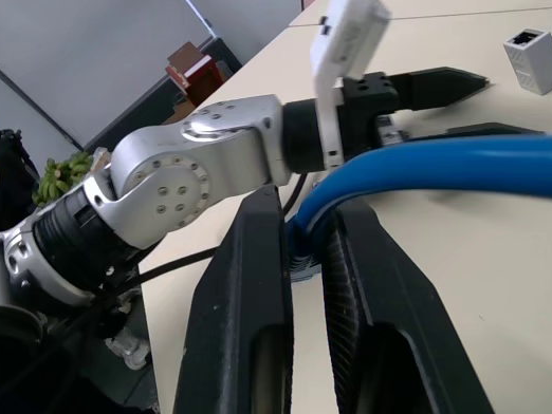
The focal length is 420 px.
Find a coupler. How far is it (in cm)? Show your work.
Location: (535, 58)
Opposite edges: (522, 30), (549, 92)
Apparent span = √((549 - 522)² + (92 - 30)²) = 68 px
True span ≈ 4.0 cm
Depth = focal length · true span / apparent span = 420 · 4.0 / 68 = 24.7 cm
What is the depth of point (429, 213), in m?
0.247
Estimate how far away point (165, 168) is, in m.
0.235
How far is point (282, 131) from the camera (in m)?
0.255
